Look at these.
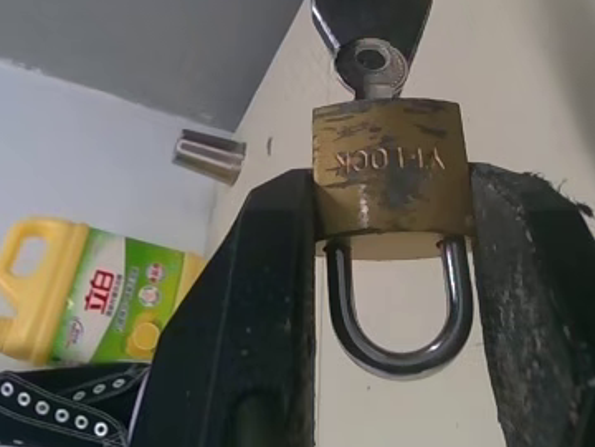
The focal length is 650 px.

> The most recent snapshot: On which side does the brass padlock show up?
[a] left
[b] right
b
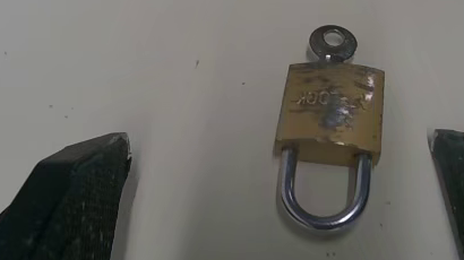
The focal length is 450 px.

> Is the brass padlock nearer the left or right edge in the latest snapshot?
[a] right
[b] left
a
